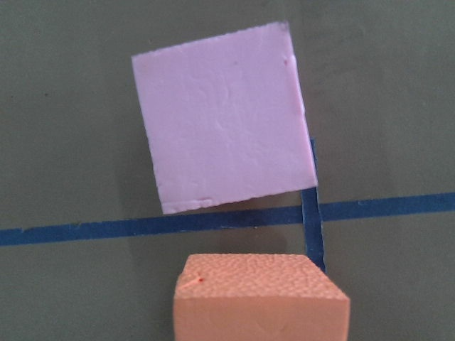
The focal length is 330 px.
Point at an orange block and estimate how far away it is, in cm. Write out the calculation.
Location: (259, 298)
Endpoints: (174, 297), (348, 297)
Size in the image = 348 − 174 = 174 px
Real size ≈ 5.8 cm
Distance from the camera = focal length × real size / size in the image = 330 × 5.8 / 174 = 11.0 cm
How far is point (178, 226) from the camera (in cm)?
18.6
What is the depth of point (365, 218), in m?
0.18
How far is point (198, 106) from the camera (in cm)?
12.4
